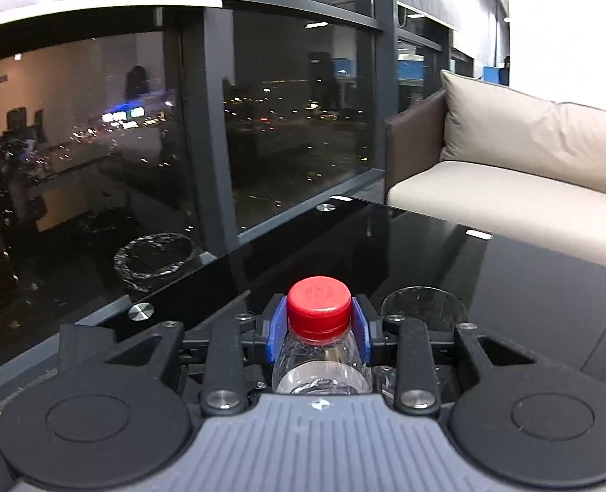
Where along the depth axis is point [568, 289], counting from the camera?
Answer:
~0.410 metres
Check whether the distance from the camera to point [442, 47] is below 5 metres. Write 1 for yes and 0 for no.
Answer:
1
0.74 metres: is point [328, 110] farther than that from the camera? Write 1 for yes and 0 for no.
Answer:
1
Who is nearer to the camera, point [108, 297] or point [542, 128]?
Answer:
Point [542, 128]
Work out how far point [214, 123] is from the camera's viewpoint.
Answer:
~1.109 metres
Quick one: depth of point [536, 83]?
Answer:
~1.008 metres
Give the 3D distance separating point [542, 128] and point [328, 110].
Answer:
~1.167 metres
